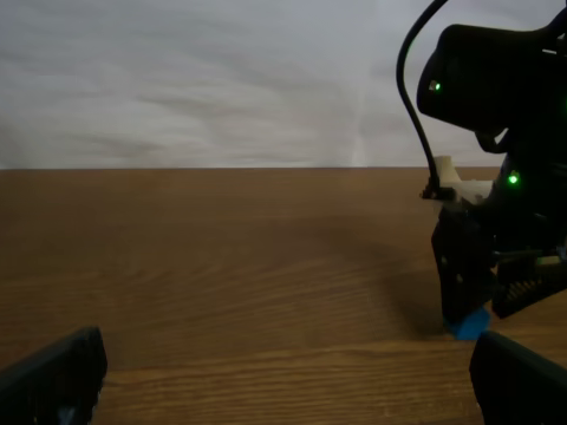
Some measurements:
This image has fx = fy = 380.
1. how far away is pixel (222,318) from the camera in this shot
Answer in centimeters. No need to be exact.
About 34 cm.
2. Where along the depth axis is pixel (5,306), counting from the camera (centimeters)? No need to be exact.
Looks like 34 cm.
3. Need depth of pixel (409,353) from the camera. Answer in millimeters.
Roughly 323 mm.
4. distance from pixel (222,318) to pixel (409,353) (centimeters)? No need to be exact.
Straight line: 16 cm.
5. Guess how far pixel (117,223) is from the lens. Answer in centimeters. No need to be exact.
Roughly 47 cm.
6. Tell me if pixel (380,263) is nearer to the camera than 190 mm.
No.
